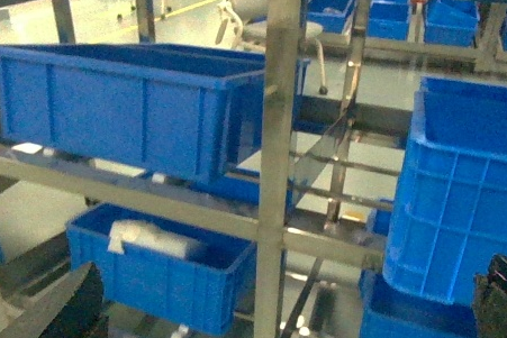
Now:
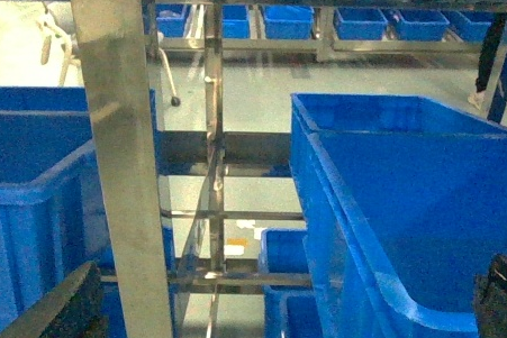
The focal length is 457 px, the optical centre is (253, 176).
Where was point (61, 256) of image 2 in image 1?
[226, 133]
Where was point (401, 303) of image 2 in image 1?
[418, 138]
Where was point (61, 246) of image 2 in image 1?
[228, 126]
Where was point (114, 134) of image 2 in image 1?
[277, 34]
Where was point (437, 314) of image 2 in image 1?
[436, 144]
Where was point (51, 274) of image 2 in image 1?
[219, 142]
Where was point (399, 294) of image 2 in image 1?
[419, 137]
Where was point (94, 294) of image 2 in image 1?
on the gripper
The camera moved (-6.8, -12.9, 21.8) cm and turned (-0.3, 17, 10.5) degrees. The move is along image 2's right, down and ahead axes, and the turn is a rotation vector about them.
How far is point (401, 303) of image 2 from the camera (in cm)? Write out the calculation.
In image 1: (418, 138)
Lens distortion: small
Without the rotation = (418, 138) rotated by (0.3, -17, -10.5) degrees = (267, 122)
Parallax in y = 122 - 303 = -181 px
Pixels from centre = 122 - 176 = -54 px
Depth = (focal length × move down - pixels from centre × move ahead) / parallax = (457 × (-12.9) - (-54) × 21.8) / (-181) = (-5895.3 - (-1177.2)) / (-181) = -4718.1 / (-181) = 26.1 cm
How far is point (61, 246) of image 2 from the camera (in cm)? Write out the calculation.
In image 1: (228, 126)
Lens distortion: small
Without the rotation = (228, 126) rotated by (0.3, -17, -10.5) degrees = (76, 139)
Parallax in y = 139 - 246 = -107 px
Pixels from centre = 139 - 176 = -37 px
Depth = (focal length × move down - pixels from centre × move ahead) / parallax = (457 × (-12.9) - (-37) × 21.8) / (-107) = (-5895.3 - (-806.6)) / (-107) = -5088.7 / (-107) = 47.6 cm
